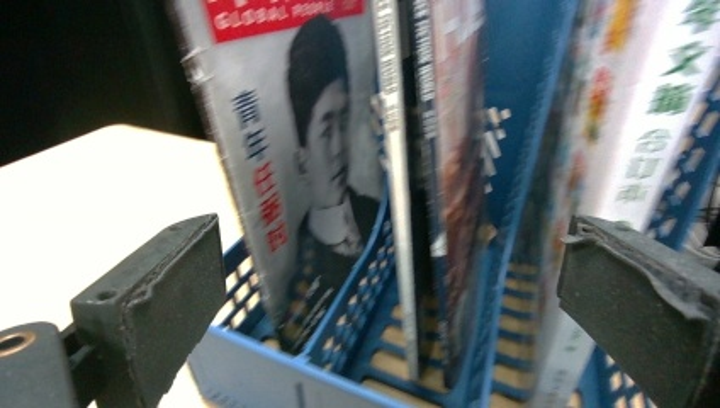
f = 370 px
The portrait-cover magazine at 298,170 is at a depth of 240 millimetres.
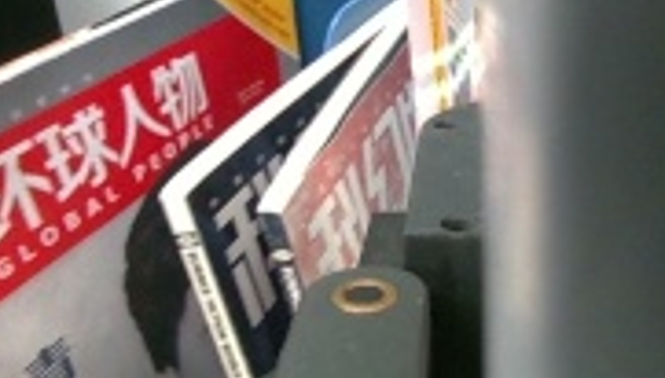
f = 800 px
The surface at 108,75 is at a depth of 317 millimetres.
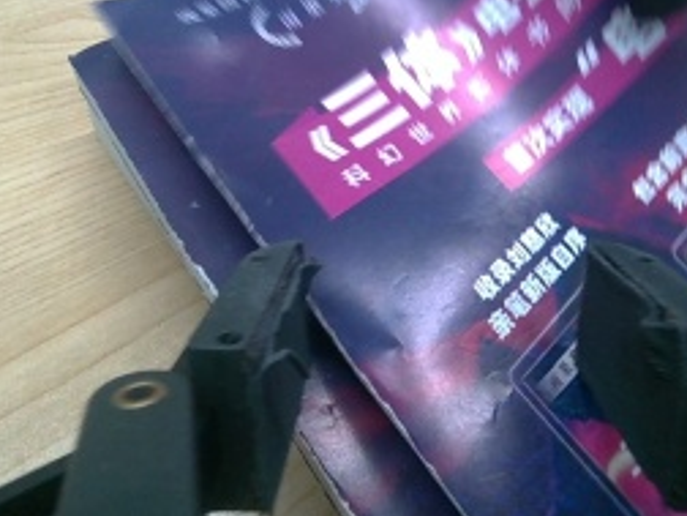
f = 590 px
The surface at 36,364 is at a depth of 134 millimetres.
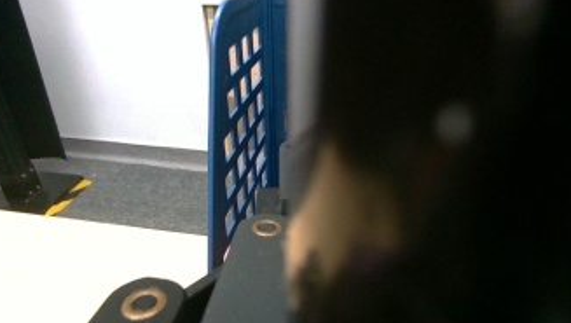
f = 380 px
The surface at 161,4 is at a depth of 1320 millimetres.
